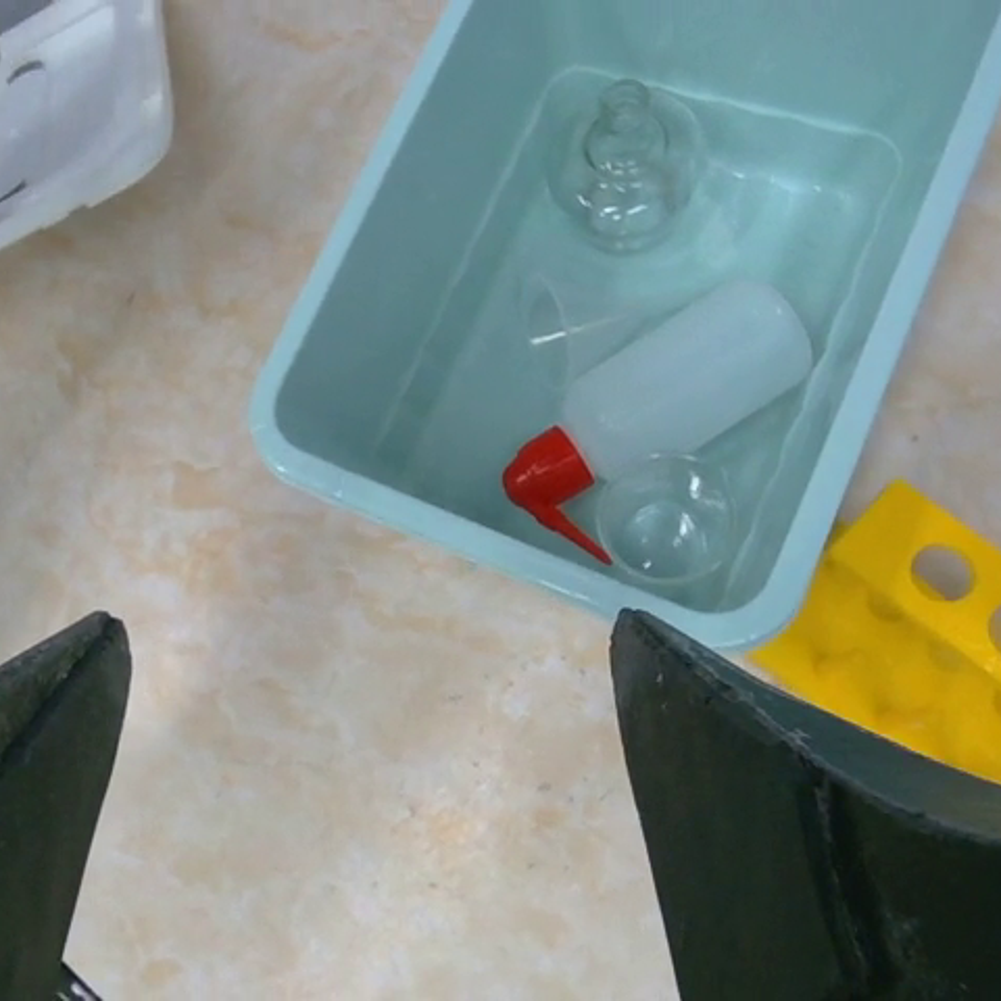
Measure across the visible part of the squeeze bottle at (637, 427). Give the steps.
True size ≈ 14.8 cm
Edges: (539, 521), (778, 295)
Size in the image = √((778 − 539)² + (521 − 295)²) = 329 px
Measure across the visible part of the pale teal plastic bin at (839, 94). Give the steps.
True size ≈ 21.2 cm
Edges: (385, 133), (904, 340)
Size in the image = √((904 − 385)² + (340 − 133)²) = 559 px
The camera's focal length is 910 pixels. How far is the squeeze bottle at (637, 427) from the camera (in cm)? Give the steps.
Distance from the camera = focal length × true size / size in the image = 910 × 14.8 / 329 = 40.9 cm
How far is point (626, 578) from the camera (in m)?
0.412
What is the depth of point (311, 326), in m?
0.358
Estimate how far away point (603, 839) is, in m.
0.420
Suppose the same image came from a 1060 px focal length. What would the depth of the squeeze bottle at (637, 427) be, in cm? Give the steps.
Distance from the camera = focal length × true size / size in the image = 1060 × 14.8 / 329 = 47.7 cm
